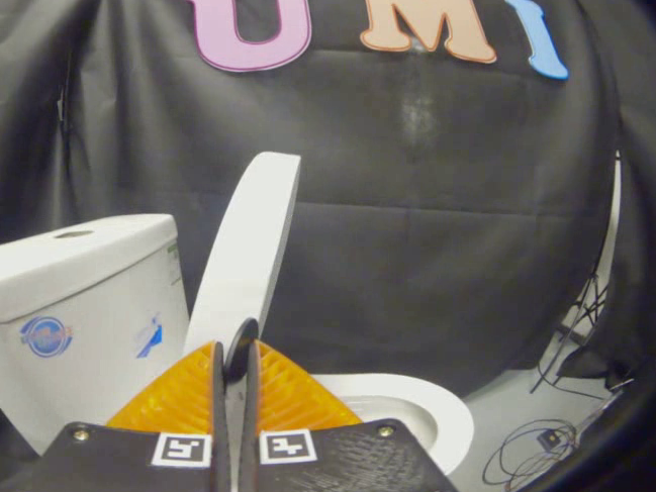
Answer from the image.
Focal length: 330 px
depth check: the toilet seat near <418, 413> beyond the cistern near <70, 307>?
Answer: yes
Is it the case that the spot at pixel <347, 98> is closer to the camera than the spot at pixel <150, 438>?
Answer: no
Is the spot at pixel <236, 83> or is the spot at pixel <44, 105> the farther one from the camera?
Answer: spot at pixel <236, 83>
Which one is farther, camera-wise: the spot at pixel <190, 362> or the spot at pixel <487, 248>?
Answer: spot at pixel <487, 248>
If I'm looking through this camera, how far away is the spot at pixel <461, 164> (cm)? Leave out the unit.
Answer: 67.2
